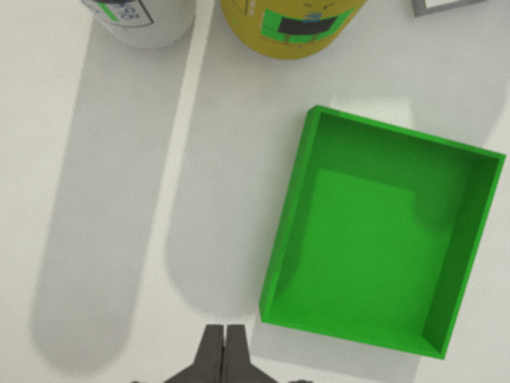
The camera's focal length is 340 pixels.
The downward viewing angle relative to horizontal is 84 deg.
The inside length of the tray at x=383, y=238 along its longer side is 0.112 metres.
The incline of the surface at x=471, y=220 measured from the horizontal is 90 deg.
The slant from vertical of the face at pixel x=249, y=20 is 0 deg.
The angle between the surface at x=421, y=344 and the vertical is 0 deg.
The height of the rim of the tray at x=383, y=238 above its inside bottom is 0.020 metres.
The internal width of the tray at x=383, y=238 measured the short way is 0.100 metres.
